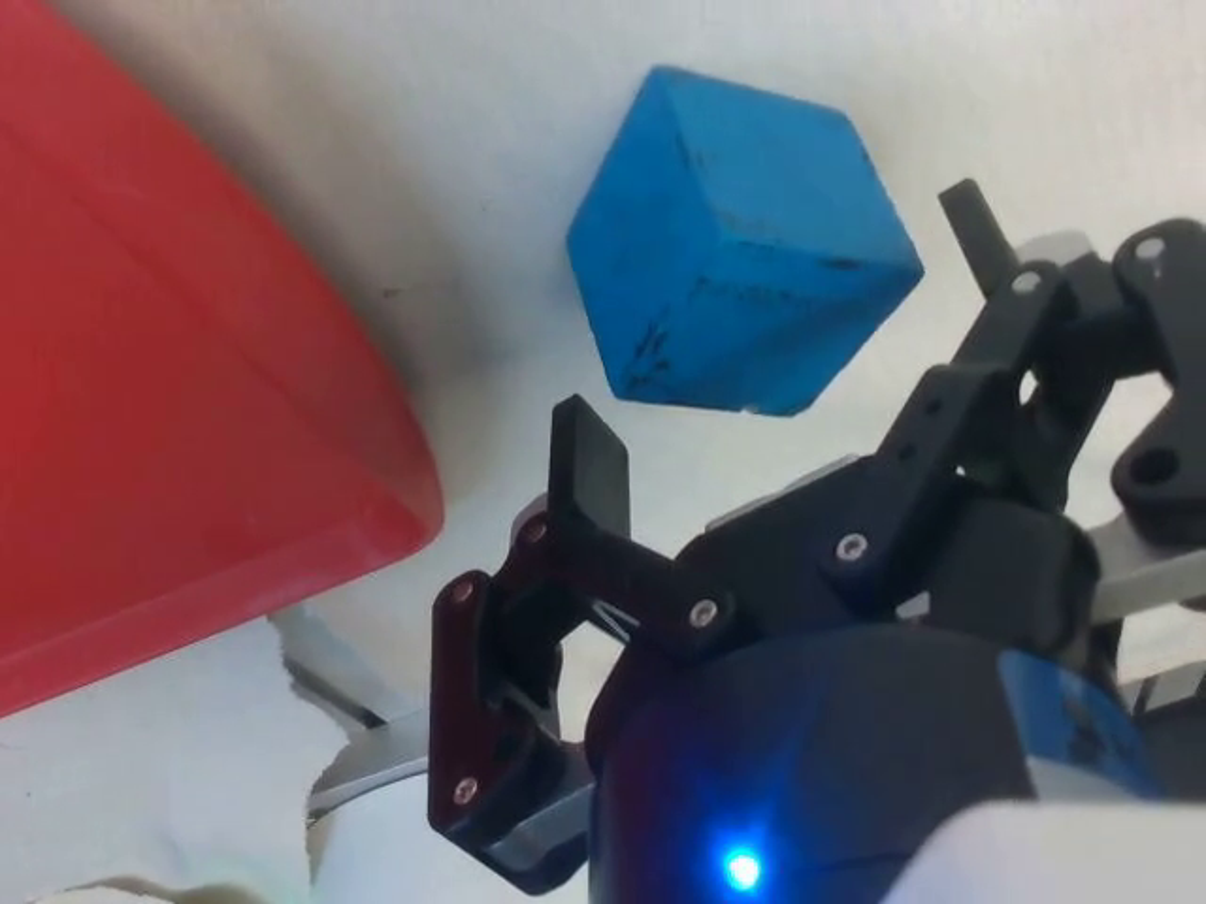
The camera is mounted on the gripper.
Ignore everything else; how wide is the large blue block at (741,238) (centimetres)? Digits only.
7.5

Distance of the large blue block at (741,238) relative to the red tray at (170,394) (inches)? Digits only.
5.8

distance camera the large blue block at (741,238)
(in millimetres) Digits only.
209

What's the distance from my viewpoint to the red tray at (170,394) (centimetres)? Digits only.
27.7

